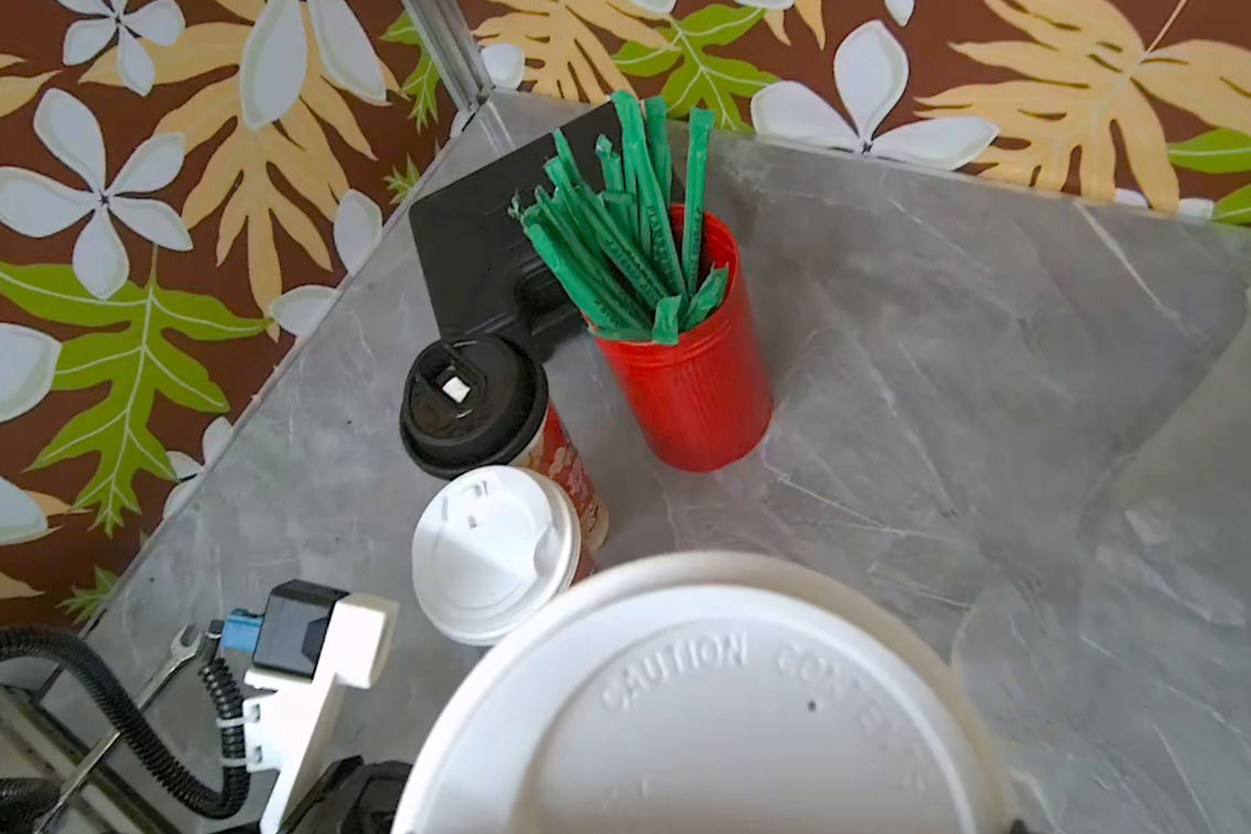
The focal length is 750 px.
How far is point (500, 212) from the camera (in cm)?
65.1
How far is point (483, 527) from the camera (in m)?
0.378
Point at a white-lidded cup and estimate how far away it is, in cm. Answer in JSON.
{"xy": [499, 534], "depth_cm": 37.4}
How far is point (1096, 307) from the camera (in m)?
0.551
